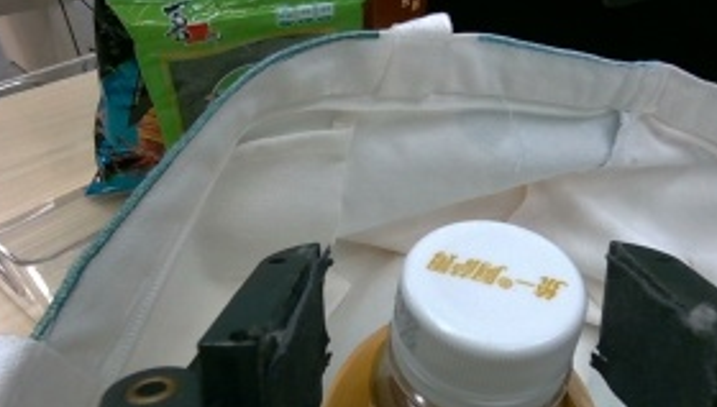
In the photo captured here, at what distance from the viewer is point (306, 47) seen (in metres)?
0.178

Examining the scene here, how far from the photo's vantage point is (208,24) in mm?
261

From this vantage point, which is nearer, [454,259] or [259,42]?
[454,259]

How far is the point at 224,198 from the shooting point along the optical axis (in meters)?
0.215

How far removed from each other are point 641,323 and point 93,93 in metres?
0.500

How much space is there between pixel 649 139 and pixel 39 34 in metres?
1.818

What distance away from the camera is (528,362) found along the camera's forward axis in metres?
0.069

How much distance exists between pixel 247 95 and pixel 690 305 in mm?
129

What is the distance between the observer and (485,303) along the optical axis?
7.3cm

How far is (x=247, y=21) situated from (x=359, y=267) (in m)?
0.133

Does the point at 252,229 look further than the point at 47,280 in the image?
No

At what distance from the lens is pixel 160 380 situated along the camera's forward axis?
71mm

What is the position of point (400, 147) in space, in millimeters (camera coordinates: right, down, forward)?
(19, -24, 239)

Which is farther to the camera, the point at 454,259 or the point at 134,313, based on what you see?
the point at 134,313

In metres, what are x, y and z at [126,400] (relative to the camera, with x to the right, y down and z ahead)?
(-0.027, 0.023, 0.067)

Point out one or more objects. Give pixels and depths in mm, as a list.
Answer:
- tote bag [674, 129]: 252 mm

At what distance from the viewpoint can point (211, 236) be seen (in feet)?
0.735

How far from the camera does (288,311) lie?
84mm
